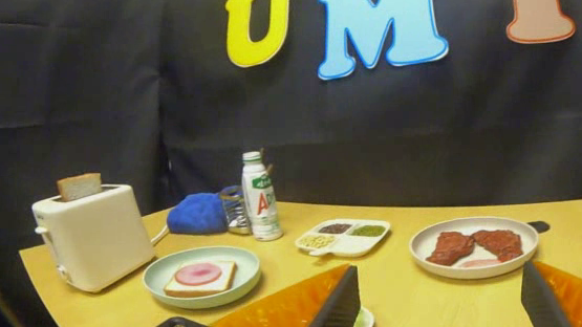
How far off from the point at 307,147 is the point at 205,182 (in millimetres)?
451

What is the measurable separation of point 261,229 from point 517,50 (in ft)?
1.872

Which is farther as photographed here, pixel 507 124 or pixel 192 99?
pixel 192 99

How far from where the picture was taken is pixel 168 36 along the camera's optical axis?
1.121 m

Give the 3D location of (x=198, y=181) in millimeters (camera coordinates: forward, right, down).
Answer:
(1102, -310, 71)

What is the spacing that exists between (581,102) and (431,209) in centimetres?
35.7

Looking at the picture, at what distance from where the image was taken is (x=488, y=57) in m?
0.501

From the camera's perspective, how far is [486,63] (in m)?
0.506

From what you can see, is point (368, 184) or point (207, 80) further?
point (207, 80)

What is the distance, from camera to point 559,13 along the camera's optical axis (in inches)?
15.19

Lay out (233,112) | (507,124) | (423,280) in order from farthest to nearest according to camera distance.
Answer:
(233,112) → (507,124) → (423,280)

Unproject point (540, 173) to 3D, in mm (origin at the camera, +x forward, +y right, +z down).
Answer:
(480, 425, 29)

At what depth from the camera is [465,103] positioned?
0.548 m

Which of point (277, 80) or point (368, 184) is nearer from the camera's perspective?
point (368, 184)

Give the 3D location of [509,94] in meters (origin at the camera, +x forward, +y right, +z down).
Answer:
(0.493, 0.370, -0.138)

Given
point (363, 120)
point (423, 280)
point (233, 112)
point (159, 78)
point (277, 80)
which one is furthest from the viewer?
point (159, 78)

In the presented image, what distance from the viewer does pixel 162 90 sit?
119.8 cm

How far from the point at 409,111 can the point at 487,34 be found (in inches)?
8.89

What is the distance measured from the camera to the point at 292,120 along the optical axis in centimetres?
80.8

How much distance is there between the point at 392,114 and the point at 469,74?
17.5cm

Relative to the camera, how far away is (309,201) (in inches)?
31.51

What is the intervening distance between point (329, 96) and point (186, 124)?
0.603m

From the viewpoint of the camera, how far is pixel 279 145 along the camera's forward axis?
836mm
